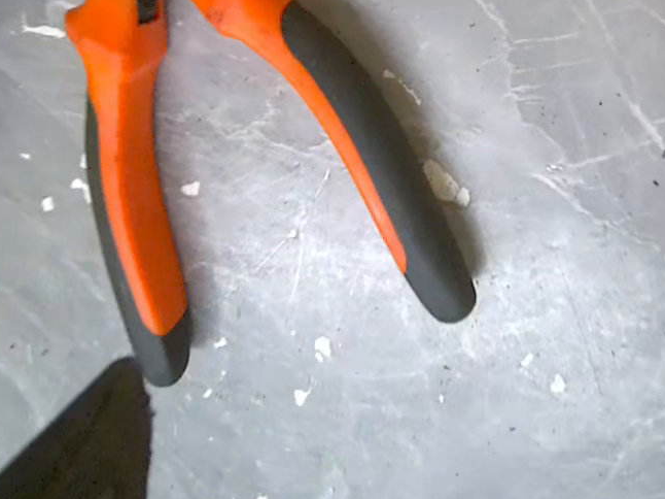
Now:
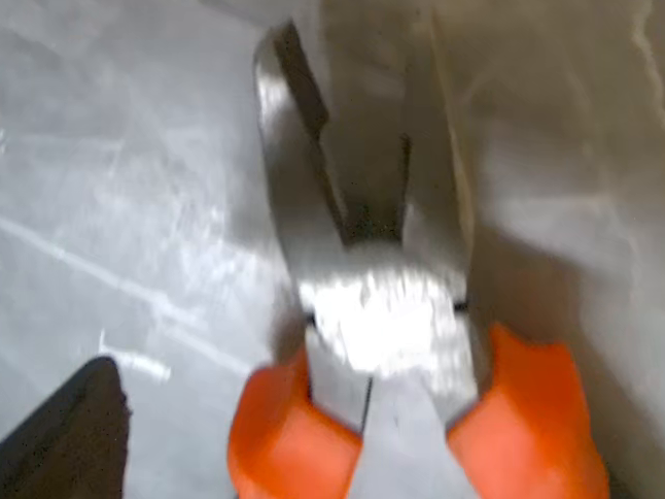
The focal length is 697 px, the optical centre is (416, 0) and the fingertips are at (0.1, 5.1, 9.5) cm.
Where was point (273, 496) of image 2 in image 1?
[87, 37]
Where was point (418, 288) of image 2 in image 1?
out of view
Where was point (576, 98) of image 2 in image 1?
out of view
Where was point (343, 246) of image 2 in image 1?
out of view
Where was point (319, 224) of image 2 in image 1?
out of view
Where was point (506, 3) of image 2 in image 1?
out of view
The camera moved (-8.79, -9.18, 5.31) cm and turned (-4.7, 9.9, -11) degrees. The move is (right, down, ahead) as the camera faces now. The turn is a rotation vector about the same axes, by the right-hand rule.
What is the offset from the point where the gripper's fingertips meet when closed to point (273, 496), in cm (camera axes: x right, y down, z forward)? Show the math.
In image 1: (87, 37)
Lens distortion: small
With the camera's turn undone = (87, 37) rotated by (4.7, -9.9, 11) degrees = (-71, -102)
Parallax in y = -102 - 496 = -598 px
Pixels from centre = -102 - 0 = -102 px
Depth = (focal length · move down - pixels from centre · move ahead) / parallax = (697 · (-9.18) - (-102) · 5.31) / (-598) = (-6398.46 - (-541.62)) / (-598) = -5856.84 / (-598) = 9.8 cm
Right of the camera ≈ -2.0 cm
Down from the camera ≈ 6.5 cm
Offset = (right, down, depth) - fingertips = (-2.0, 6.5, 9.8) - (0.1, 5.1, 9.5) = (-2.1, 1.4, 0.3) cm
Would the fingertips close on that exact spot? maybe
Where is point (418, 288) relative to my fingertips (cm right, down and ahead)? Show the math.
In image 1: out of view, so can't triangulate
Depth by eye ≈ 9.9 cm
Right of the camera ≈ 0.0 cm
Down from the camera ≈ 3.8 cm
Offset = (right, down, depth) - fingertips = (0.0, 3.8, 9.9) - (0.1, 5.1, 9.5) = (-0.1, -1.3, 0.4) cm
Would the fingertips close on that exact spot? maybe
